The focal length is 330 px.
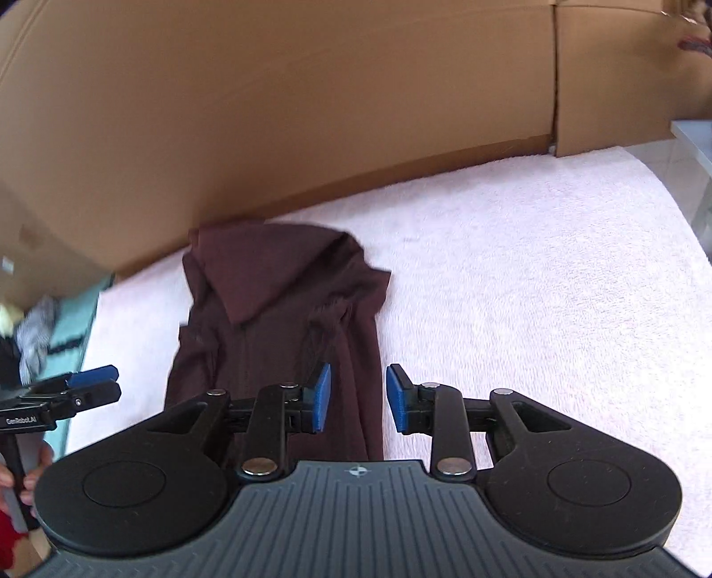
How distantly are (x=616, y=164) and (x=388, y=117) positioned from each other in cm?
24.3

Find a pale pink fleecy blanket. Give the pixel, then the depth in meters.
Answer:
(534, 276), 0.231 meters

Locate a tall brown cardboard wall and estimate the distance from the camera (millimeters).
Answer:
(312, 98), 250 millimeters

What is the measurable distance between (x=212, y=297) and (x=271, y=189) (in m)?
0.136

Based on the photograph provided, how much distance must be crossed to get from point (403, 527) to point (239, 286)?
0.287m

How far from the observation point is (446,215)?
29.4cm

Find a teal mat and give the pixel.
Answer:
(76, 329)

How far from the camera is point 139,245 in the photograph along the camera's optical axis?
42.0 centimetres

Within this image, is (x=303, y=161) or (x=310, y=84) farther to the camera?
(x=303, y=161)

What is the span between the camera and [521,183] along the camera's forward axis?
28.2 cm

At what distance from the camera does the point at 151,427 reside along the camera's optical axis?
0.064m

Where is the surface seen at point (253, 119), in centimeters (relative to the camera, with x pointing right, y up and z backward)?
(-10.0, 16.1, -26.5)

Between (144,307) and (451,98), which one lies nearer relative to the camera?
(451,98)

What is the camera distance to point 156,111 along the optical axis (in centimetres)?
23.4

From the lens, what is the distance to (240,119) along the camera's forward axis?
26.2 cm

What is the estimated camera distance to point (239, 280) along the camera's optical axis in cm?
30.0

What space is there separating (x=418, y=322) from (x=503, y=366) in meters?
0.073

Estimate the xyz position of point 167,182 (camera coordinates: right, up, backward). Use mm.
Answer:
(-226, 129, -322)

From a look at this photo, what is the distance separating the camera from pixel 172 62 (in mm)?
195

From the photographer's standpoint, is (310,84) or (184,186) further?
(184,186)
